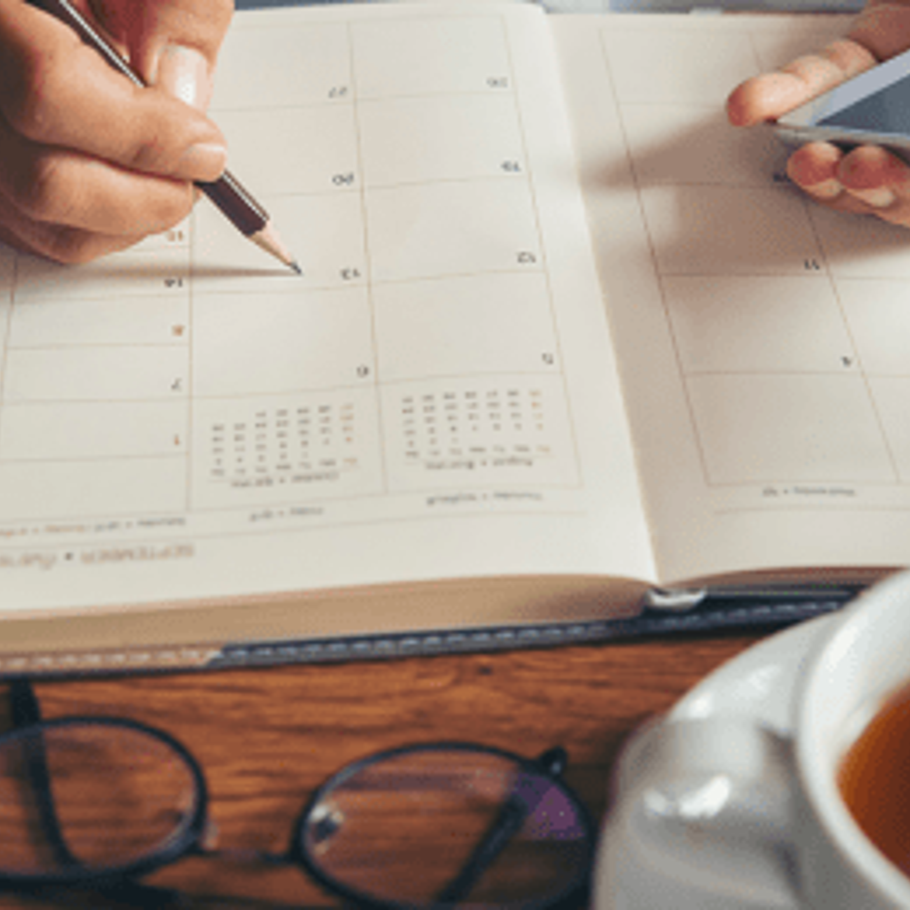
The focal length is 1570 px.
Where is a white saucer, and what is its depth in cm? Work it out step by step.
Location: (757, 680)
Edges: (673, 719), (834, 621)
Apparent size = sqrt((834 - 673)^2 + (719 - 621)^2) = 188 px
Actual size: about 3.2 cm
Distance = focal length * actual size / apparent size = 1570 * 3.2 / 188 = 26.7 cm
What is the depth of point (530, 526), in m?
0.310
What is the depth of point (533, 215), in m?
0.369
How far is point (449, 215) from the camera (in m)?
0.368
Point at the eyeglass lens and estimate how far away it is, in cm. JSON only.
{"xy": [78, 810], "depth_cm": 28.3}
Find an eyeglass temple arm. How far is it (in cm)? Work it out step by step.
Location: (40, 771)
Edges: (15, 680), (64, 866)
Apparent size = sqrt((64 - 15)^2 + (866 - 680)^2) = 192 px
Actual size: about 3.6 cm
Distance = focal length * actual size / apparent size = 1570 * 3.6 / 192 = 29.4 cm
